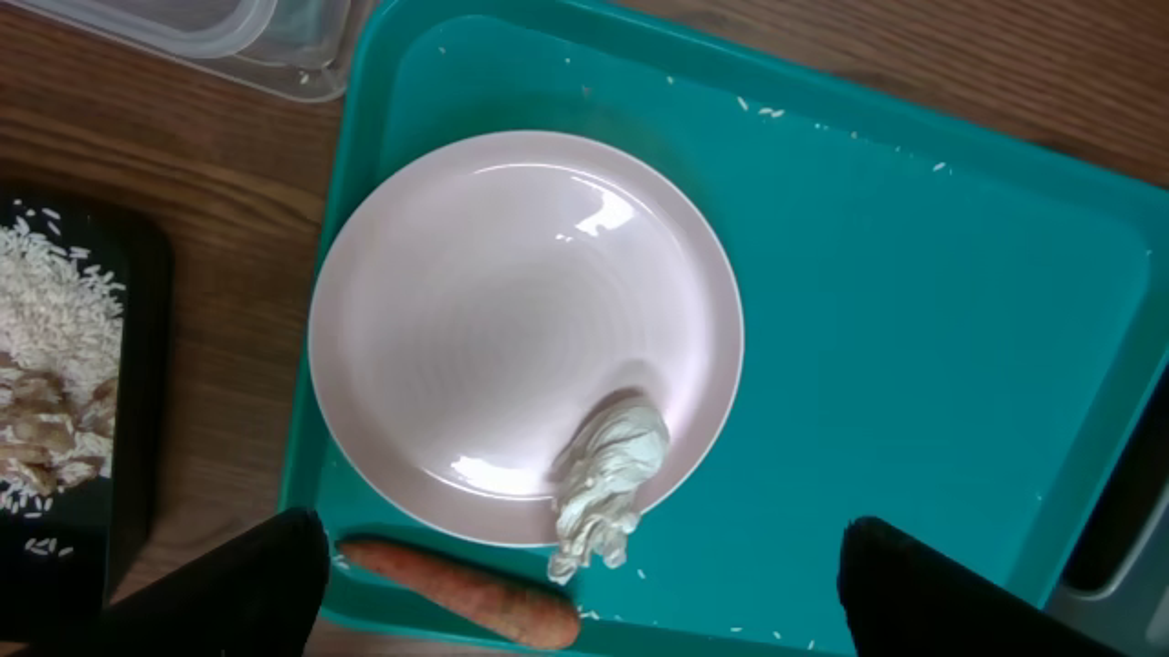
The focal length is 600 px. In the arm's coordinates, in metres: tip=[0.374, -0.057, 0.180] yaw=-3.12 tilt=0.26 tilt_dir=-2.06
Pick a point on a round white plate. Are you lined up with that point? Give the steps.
Round white plate: at (525, 292)
Going straight down, the gripper lands at: (534, 313)
Offset right in the picture ≈ -0.004 m
Offset up in the picture ≈ 0.010 m
Picture right, in the arm's axes = (cos(yaw), sin(yaw)) = (cos(-3.12), sin(-3.12)) = (-1.000, -0.022)
Picture up, in the arm's axes = (-sin(yaw), cos(yaw)) = (0.022, -1.000)
Move = offset right × picture right + offset up × picture up = -0.004 × (-1.000, -0.022) + 0.010 × (0.022, -1.000) = (0.004, -0.010) m
New position = tip + move = (0.374, -0.057) + (0.004, -0.010) = (0.378, -0.067) m
Length of the move = √(0.004² + (-0.010)²) = 0.011 m
Lined up (within 0.02 m)? 0.011 < 0.02, so yes
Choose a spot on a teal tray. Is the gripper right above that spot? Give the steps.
Teal tray: at (947, 254)
Going straight down, the gripper lands at: (534, 313)
Offset right in the picture ≈ 0.202 m
Offset up in the picture ≈ 0.027 m
Picture right, in the arm's axes = (cos(yaw), sin(yaw)) = (cos(-3.12), sin(-3.12)) = (-1.000, -0.022)
Picture up, in the arm's axes = (-sin(yaw), cos(yaw)) = (0.022, -1.000)
Move = offset right × picture right + offset up × picture up = 0.202 × (-1.000, -0.022) + 0.027 × (0.022, -1.000) = (-0.201, -0.031) m
New position = tip + move = (0.374, -0.057) + (-0.201, -0.031) = (0.173, -0.088) m
Length of the move = √((-0.201)² + (-0.031)²) = 0.203 m
Lined up (within 0.02 m)? 0.203 ≥ 0.02, so no
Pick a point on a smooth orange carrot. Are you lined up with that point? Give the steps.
Smooth orange carrot: at (530, 614)
Going straight down, the gripper lands at: (534, 313)
Offset right in the picture ≈ -0.004 m
Offset up in the picture ≈ -0.146 m
Picture right, in the arm's axes = (cos(yaw), sin(yaw)) = (cos(-3.12), sin(-3.12)) = (-1.000, -0.022)
Picture up, in the arm's axes = (-sin(yaw), cos(yaw)) = (0.022, -1.000)
Move = offset right × picture right + offset up × picture up = -0.004 × (-1.000, -0.022) + (-0.146) × (0.022, -1.000) = (0.001, 0.146) m
New position = tip + move = (0.374, -0.057) + (0.001, 0.146) = (0.375, 0.089) m
Length of the move = √(0.001² + 0.146²) = 0.146 m
Lined up (within 0.02 m)? 0.146 ≥ 0.02, so no
